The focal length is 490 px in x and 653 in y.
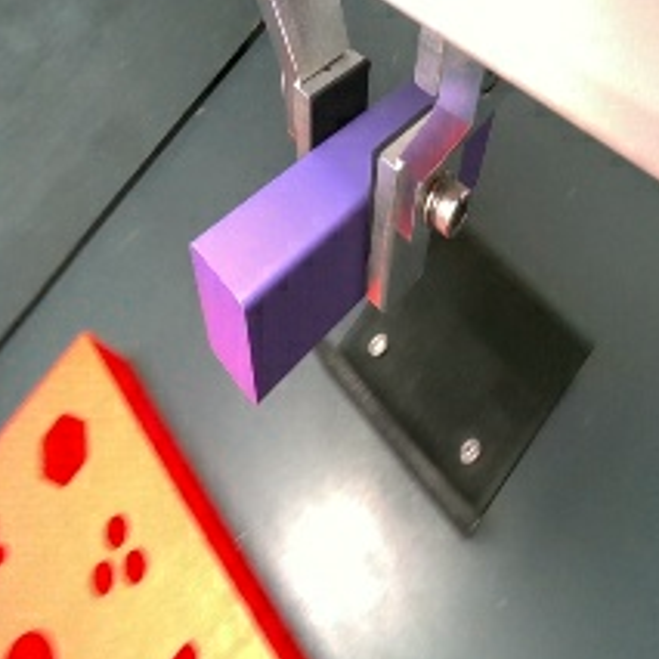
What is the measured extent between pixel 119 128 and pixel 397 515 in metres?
0.309

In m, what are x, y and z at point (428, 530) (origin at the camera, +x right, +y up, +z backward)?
(0.060, -0.091, -0.289)

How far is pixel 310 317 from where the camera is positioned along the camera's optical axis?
0.136 m

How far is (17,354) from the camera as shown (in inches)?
15.20

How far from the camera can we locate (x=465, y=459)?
0.928 feet

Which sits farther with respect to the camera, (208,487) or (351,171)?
(208,487)

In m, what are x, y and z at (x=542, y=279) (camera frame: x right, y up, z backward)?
(0.138, 0.024, -0.314)

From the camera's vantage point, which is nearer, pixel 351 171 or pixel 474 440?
pixel 351 171

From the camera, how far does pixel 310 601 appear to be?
29.2 centimetres

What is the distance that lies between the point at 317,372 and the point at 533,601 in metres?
0.166

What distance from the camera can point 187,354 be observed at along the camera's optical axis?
0.354m

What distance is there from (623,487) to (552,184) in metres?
0.153

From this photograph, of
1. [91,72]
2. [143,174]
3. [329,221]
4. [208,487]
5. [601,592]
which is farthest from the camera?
[143,174]

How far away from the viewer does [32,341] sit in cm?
38.6

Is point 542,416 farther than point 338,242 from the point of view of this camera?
Yes

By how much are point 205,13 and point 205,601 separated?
33.4 cm

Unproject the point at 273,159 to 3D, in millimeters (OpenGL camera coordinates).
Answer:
(-44, 100, -383)

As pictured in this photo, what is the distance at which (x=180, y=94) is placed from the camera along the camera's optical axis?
400 millimetres

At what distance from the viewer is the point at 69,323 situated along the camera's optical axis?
0.383m

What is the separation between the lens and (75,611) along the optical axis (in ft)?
0.883

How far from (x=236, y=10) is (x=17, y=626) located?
367 mm

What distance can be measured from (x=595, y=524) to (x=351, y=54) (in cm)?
24.0

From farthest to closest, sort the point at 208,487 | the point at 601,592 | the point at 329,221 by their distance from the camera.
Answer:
the point at 208,487 → the point at 601,592 → the point at 329,221
